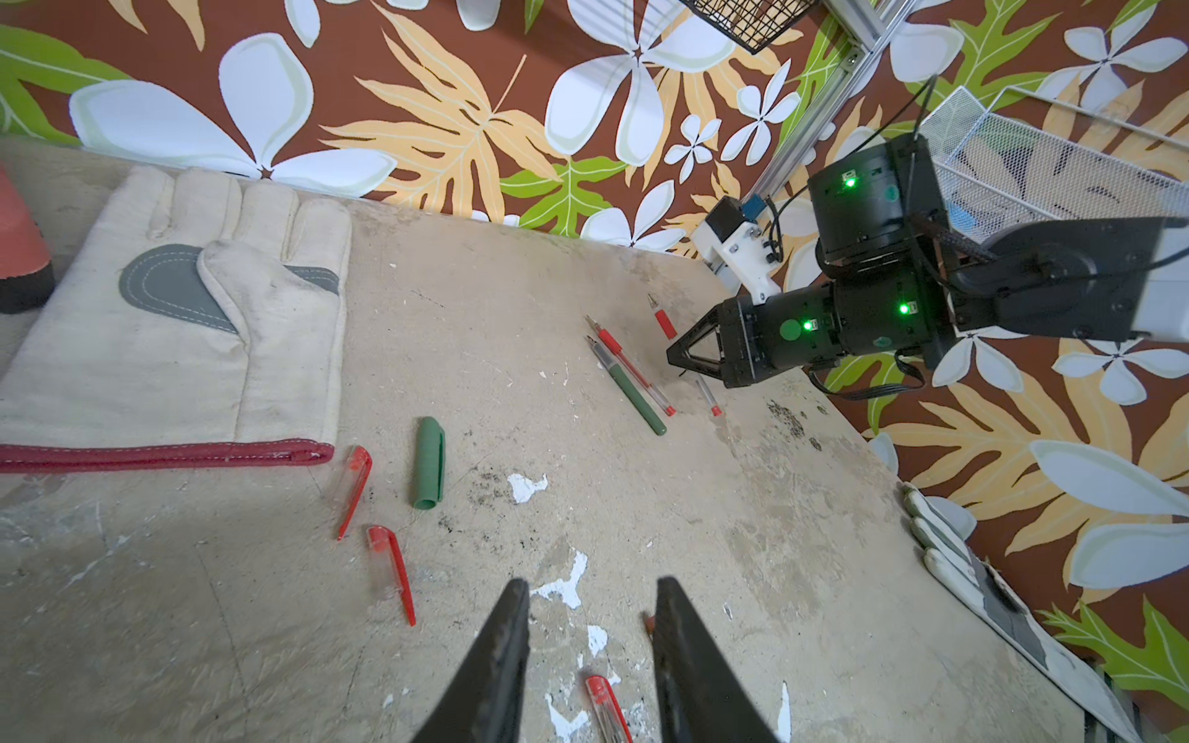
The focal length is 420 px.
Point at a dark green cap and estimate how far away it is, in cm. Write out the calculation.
Location: (429, 462)
Opposite edges: (426, 509), (432, 417)
Size in pixels = √((432 − 426)² + (509 − 417)²) = 92 px
Real size ≈ 5.6 cm
Distance from the camera = focal length × real size ÷ size in pixels = 420 × 5.6 ÷ 92 = 25.6 cm
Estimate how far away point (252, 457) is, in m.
0.219
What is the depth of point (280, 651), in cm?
18.0
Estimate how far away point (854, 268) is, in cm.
28.5
